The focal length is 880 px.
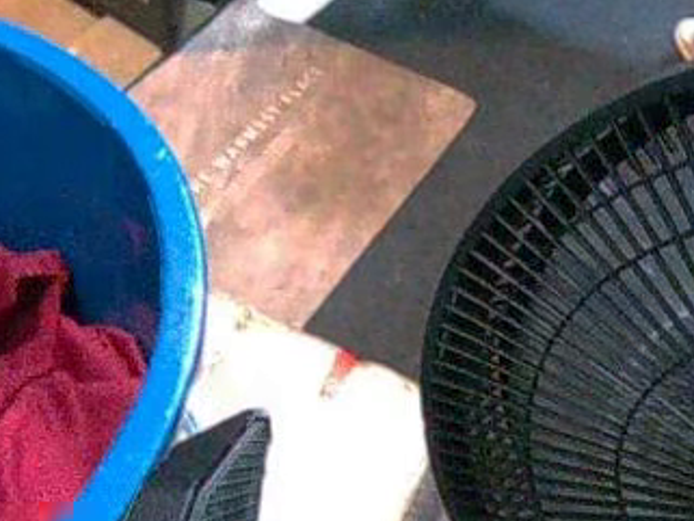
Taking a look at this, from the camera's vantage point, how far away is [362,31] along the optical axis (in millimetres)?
1227

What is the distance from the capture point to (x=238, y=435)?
103 millimetres

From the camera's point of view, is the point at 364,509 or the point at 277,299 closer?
the point at 364,509

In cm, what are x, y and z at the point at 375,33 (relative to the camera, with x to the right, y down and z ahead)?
(4.0, -30.6, 122.6)

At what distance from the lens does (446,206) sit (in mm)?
1036

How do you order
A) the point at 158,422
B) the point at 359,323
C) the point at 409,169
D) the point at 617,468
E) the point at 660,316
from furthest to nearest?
the point at 409,169 > the point at 359,323 > the point at 617,468 > the point at 660,316 > the point at 158,422

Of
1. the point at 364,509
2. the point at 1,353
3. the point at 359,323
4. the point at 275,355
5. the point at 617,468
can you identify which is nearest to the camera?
the point at 617,468

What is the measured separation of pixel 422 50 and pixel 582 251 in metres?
0.943

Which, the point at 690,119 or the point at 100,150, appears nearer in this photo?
the point at 690,119

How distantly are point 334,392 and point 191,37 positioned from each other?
69.8cm

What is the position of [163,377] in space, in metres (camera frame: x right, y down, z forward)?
(-0.053, 0.034, 0.260)

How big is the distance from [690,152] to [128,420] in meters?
0.182

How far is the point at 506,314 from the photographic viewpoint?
1.122ft

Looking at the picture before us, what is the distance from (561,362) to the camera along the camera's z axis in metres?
0.337

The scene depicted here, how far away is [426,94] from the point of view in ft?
3.791

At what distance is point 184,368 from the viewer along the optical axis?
0.262 m

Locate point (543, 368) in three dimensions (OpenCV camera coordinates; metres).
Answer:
(0.078, 0.043, 0.344)

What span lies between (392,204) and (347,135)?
12.1cm

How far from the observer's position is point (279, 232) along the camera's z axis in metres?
0.997

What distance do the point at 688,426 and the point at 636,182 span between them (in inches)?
3.95

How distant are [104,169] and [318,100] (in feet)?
2.609

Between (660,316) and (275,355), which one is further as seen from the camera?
(275,355)

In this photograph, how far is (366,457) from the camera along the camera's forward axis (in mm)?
596
